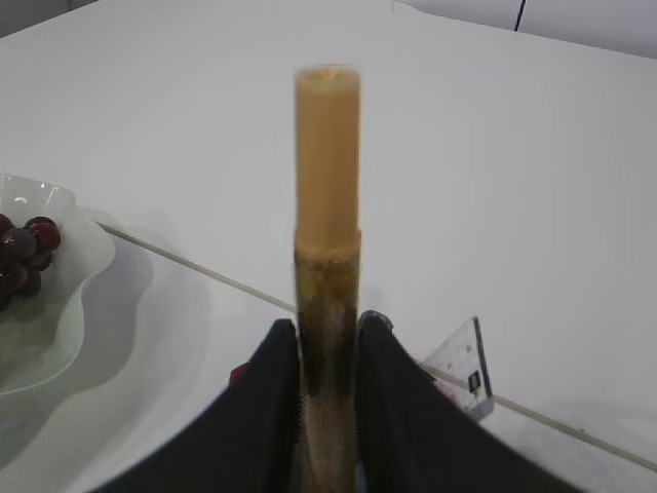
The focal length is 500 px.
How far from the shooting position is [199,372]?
299 millimetres

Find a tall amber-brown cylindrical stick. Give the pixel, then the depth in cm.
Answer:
[327, 154], 9.2 cm

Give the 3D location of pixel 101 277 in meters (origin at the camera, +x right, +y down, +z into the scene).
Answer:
(-0.160, 0.036, 0.353)

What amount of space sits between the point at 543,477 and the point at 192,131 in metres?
0.48

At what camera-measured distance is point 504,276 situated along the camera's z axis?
359 mm

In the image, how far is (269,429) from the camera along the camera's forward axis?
7.5cm

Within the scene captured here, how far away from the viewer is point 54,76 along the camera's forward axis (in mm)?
579

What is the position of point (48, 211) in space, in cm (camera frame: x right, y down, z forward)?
(-18.7, -1.0, 33.6)

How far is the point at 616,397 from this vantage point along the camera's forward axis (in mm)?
290

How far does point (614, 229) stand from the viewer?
399 millimetres

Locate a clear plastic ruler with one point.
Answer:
(457,365)

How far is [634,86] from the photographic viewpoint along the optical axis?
0.59 meters

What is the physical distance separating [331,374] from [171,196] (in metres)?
0.34

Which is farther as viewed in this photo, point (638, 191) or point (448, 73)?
point (448, 73)

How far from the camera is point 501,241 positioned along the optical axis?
1.267 feet

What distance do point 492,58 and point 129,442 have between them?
582mm

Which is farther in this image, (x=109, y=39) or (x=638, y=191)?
(x=109, y=39)

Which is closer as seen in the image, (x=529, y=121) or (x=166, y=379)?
(x=166, y=379)

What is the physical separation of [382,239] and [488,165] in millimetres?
145
